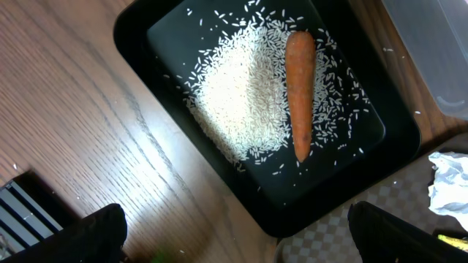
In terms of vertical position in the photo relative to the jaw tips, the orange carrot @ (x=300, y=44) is further up.
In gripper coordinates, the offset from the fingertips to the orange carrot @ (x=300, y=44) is 5.9 centimetres right, 4.9 centimetres up and 15.9 centimetres forward.
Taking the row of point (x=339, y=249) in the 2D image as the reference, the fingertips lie above it.
